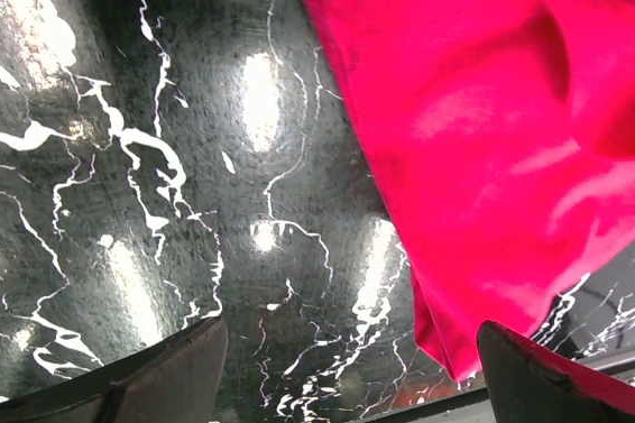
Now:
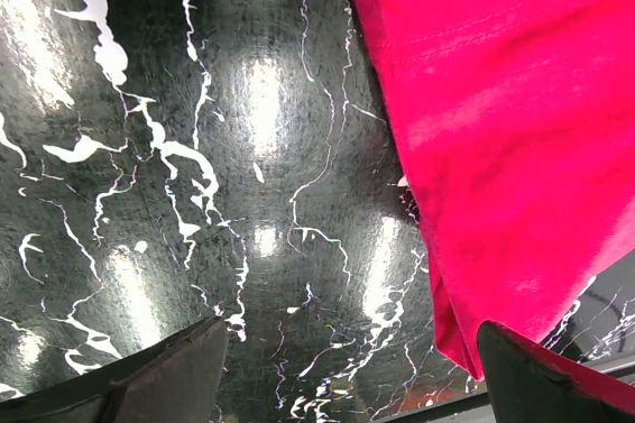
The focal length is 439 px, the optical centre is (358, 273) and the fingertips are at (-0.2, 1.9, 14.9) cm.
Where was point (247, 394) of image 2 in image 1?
[230, 392]
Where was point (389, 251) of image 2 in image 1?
[372, 246]
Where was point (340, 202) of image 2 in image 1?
[318, 194]
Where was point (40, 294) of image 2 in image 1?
[1, 290]
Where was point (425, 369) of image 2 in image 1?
[415, 367]
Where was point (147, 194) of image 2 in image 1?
[109, 185]
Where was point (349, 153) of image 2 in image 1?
[325, 142]
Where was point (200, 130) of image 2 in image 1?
[162, 117]
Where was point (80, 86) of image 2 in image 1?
[24, 68]
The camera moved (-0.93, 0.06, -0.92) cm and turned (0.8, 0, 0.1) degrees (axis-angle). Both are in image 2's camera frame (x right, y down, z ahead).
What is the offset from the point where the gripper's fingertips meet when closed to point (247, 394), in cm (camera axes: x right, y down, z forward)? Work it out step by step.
In image 1: (230, 392)
Lens distortion: small
Without the rotation = (230, 392) rotated by (-0.8, 0, -0.1) degrees = (230, 399)
Parallax in x = 230 - 247 = -17 px
Pixels from centre = 230 - 358 = -128 px
Depth = (focal length · move right - pixels from centre · move ahead) / parallax = (439 · (-0.93) - (-128) · (-0.92)) / (-17) = (-408.27 - 117.76) / (-17) = -526.03 / (-17) = 30.9 cm
Right of the camera = (x - centre x) · depth / focal length = (247 - 358) · 30.9 / 439 = -7.8 cm
Down from the camera = (y - centre y) · depth / focal length = (394 - 273) · 30.9 / 439 = 8.5 cm
From the fingertips = (right, down, depth) - fingertips = (-7.8, 8.5, 30.9) - (-0.2, 1.9, 14.9) = (-7.6, 6.6, 16.0) cm
Between the fingers? no
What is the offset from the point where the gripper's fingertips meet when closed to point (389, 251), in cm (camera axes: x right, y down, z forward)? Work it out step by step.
In image 1: (372, 246)
Lens distortion: small
Without the rotation = (372, 246) rotated by (-0.8, 0, -0.1) degrees = (372, 252)
Parallax in x = 372 - 389 = -17 px
Pixels from centre = 372 - 358 = 14 px
Depth = (focal length · move right - pixels from centre · move ahead) / parallax = (439 · (-0.93) - 14 · (-0.92)) / (-17) = (-408.27 - (-12.88)) / (-17) = -395.39 / (-17) = 23.3 cm
Right of the camera = (x - centre x) · depth / focal length = (389 - 358) · 23.3 / 439 = 1.6 cm
Down from the camera = (y - centre y) · depth / focal length = (251 - 273) · 23.3 / 439 = -1.2 cm
From the fingertips = (right, down, depth) - fingertips = (1.6, -1.2, 23.3) - (-0.2, 1.9, 14.9) = (1.8, -3.1, 8.4) cm
Between the fingers? no
